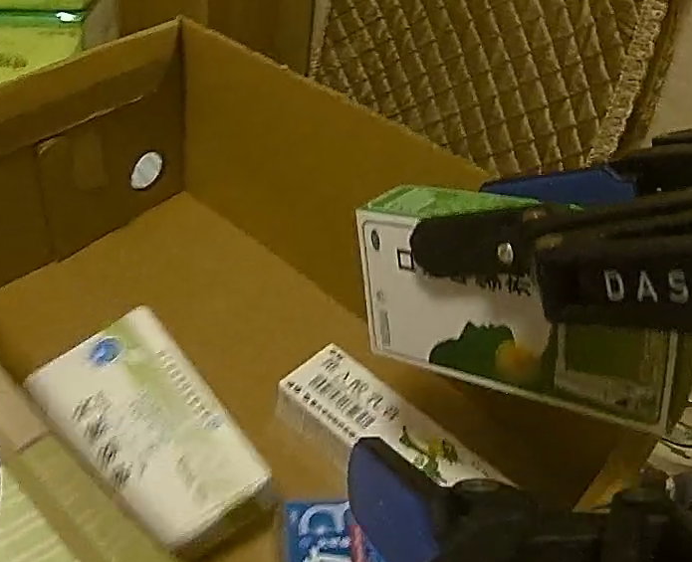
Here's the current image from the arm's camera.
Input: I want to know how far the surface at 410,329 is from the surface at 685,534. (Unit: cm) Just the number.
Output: 15.9
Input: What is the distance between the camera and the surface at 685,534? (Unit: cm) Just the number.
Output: 8.7
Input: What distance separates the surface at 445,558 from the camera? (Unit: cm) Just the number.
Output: 8.3
